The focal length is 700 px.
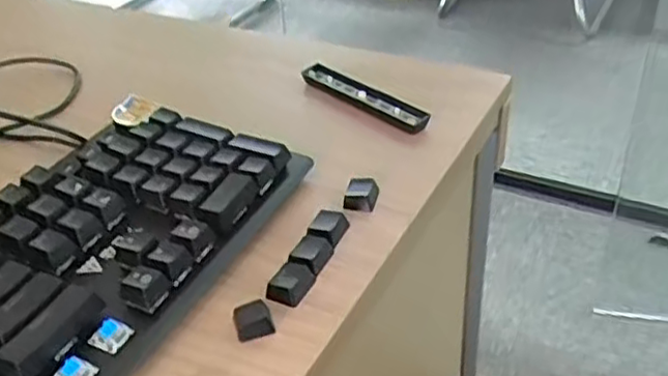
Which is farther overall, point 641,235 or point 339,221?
point 641,235

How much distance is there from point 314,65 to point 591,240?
1.15m

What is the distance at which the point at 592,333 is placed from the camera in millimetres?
1291

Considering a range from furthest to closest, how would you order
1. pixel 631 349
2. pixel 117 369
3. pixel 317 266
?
pixel 631 349, pixel 317 266, pixel 117 369

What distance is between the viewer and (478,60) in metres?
2.70

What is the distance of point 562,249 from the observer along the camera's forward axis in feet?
5.01

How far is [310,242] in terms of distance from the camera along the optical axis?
376 millimetres

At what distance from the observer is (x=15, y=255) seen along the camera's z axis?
34.4cm

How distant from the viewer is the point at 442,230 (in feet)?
1.87

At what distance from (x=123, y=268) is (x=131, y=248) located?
1.4 centimetres

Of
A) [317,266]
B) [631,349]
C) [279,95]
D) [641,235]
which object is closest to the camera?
[317,266]

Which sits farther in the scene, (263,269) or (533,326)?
(533,326)

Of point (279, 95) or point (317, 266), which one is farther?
point (279, 95)

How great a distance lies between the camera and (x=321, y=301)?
1.151 feet

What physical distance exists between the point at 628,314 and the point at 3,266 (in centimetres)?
125.4

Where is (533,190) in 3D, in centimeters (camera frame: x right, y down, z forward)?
(46.3, 0.5, 161.3)

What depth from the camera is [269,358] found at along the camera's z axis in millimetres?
323

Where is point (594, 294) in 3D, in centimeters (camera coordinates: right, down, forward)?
(51.7, 21.1, 137.6)

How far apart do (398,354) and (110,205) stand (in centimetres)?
34.5

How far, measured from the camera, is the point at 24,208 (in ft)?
1.21

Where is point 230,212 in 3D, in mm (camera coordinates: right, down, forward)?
(-56, 14, 383)

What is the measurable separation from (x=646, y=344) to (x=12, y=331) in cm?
122.5

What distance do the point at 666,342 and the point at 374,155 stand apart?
1054 mm
